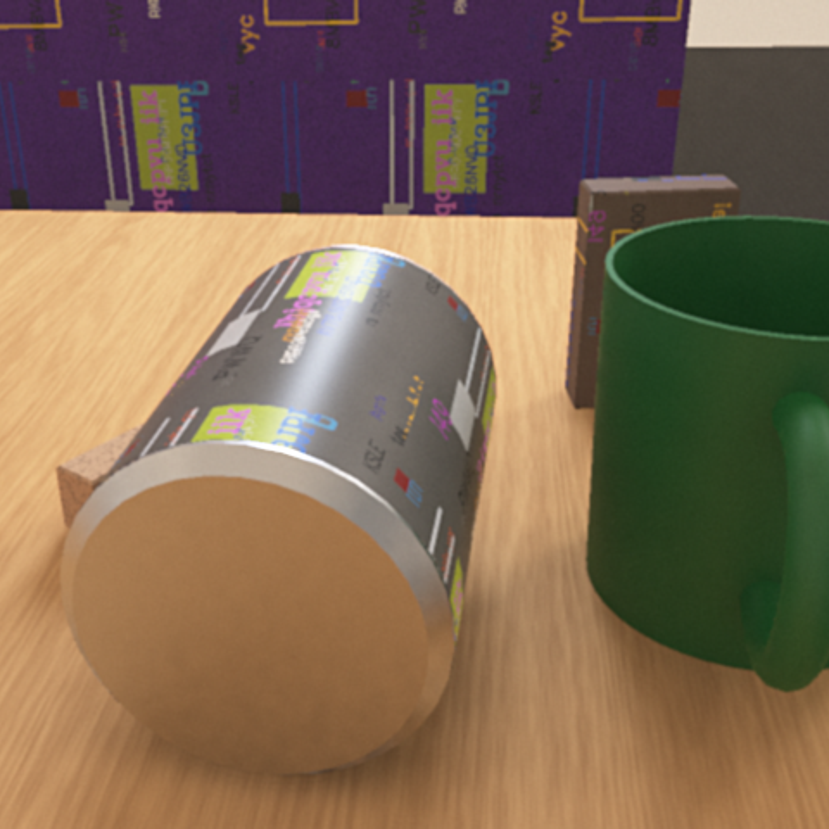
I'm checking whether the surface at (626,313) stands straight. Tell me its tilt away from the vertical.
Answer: approximately 0 degrees
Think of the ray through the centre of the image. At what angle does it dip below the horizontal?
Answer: approximately 27 degrees
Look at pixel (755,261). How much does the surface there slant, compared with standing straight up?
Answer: approximately 1 degree
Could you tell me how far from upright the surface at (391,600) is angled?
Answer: approximately 0 degrees
